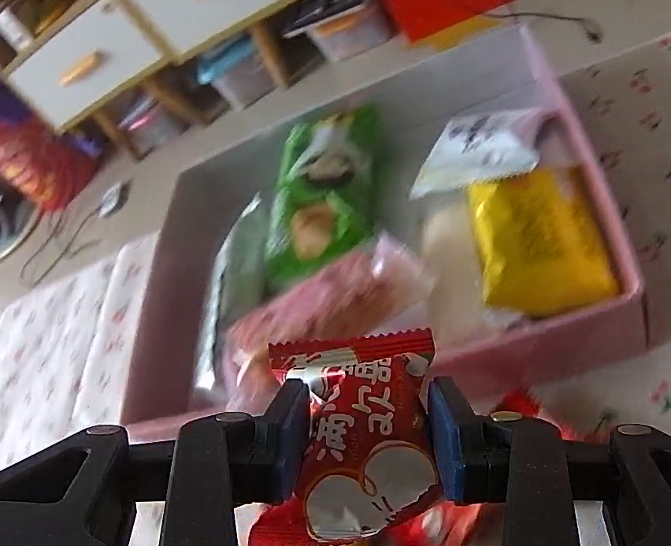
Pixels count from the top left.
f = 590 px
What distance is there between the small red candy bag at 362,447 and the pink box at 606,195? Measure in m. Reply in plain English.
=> Somewhere around 0.153 meters.
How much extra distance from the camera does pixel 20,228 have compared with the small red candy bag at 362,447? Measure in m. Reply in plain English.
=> Around 1.443 meters, I think.
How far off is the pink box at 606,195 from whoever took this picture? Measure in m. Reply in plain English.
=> It's 0.216 meters away.
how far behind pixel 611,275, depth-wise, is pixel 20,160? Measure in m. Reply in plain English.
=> Estimated 1.155 meters.
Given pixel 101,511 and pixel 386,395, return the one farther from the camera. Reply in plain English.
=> pixel 386,395
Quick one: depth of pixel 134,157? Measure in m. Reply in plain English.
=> Estimated at 1.360 meters.
